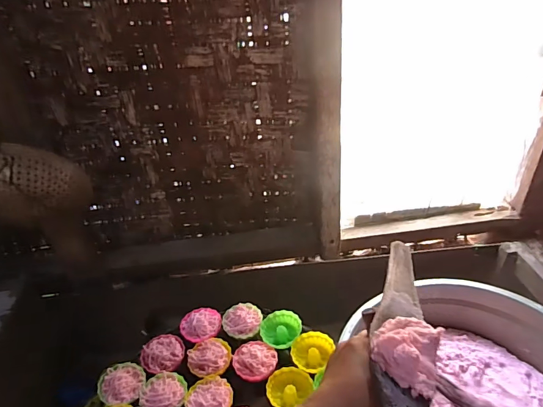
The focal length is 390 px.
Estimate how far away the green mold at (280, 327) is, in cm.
60.1
